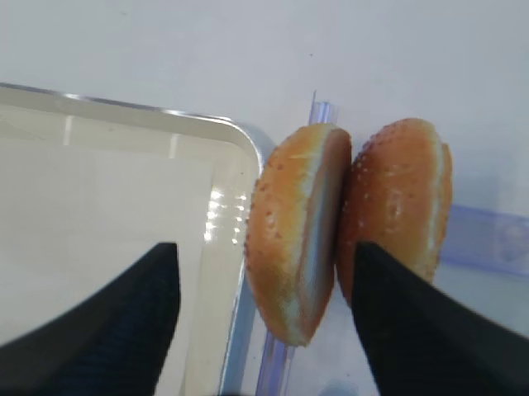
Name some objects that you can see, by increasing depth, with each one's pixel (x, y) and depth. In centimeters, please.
clear plastic strip: [278, 357]; 24.2 cm
beige tray: [224, 315]; 24.6 cm

